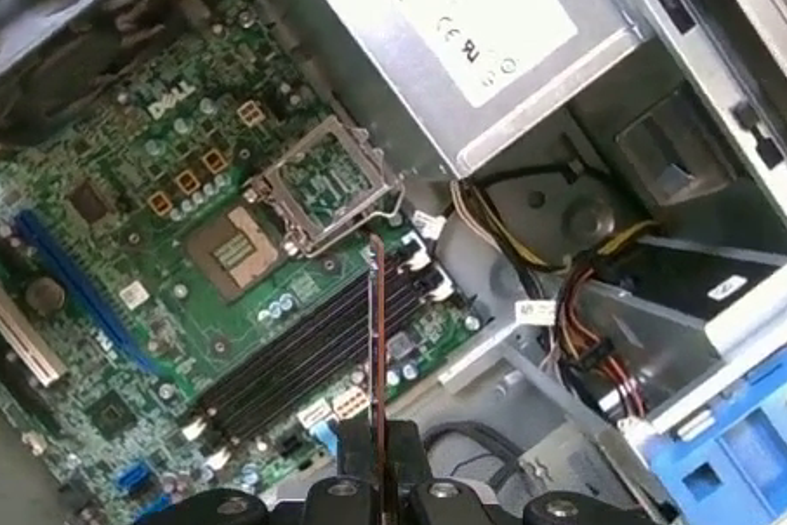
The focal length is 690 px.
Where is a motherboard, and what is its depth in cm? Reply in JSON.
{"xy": [145, 280], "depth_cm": 37.2}
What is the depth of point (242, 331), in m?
0.376
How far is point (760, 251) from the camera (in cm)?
25.7
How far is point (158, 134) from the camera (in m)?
0.364
